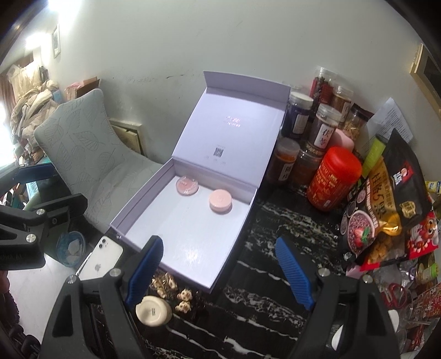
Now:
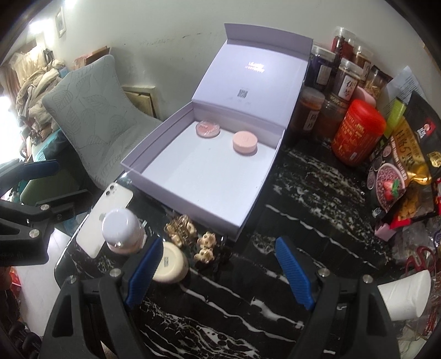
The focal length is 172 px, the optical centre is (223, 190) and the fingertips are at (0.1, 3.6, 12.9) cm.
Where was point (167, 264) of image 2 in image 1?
[154, 313]
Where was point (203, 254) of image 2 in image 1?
[182, 306]
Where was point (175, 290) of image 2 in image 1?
[162, 331]
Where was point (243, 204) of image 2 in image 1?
[216, 261]
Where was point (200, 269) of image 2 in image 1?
[181, 315]
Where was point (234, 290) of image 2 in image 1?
[210, 331]
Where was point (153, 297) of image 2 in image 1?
[145, 335]
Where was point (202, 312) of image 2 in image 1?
[185, 347]
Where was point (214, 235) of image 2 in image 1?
[190, 292]
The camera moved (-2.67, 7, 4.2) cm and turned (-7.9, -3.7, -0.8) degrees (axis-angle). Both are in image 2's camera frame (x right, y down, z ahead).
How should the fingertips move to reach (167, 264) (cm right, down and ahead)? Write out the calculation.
In image 1: (154, 313)
Lens distortion: too large to triangulate
Depth ≈ 18.8 cm
Right of the camera ≈ -6.8 cm
Down from the camera ≈ 9.1 cm
Offset = (right, down, depth) − fingertips = (-6.8, 9.1, 18.8) − (0.1, 3.6, 12.9) = (-6.9, 5.5, 5.9) cm
Is that point where the fingertips would close? no
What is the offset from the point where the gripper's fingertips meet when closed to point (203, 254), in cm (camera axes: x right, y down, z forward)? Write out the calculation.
In image 1: (182, 306)
Lens distortion: too large to triangulate
Depth ≈ 20.6 cm
Right of the camera ≈ -2.5 cm
Down from the camera ≈ 8.2 cm
Offset = (right, down, depth) − fingertips = (-2.5, 8.2, 20.6) − (0.1, 3.6, 12.9) = (-2.6, 4.6, 7.7) cm
Is that point where the fingertips would close? no
